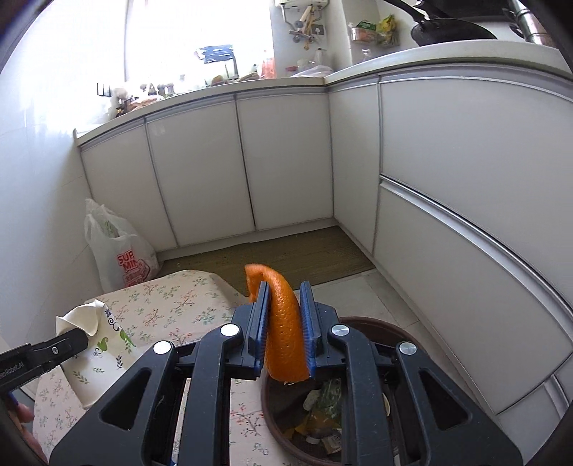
> Quick one: depth of the spot at pixel [433, 270]?
Looks like 470 mm.
> At which pixel can you see a long curved orange peel, and how far away, in millimetres? Not visible? Then just say 'can't see it'.
[285, 333], 96 mm
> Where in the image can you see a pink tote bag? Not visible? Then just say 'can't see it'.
can't see it
> What depth does the camera see the round brown bin located at [376, 323] at? Not visible? Then just say 'can't see it'.
Approximately 327 mm.
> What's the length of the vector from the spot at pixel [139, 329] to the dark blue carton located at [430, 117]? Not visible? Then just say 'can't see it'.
can't see it
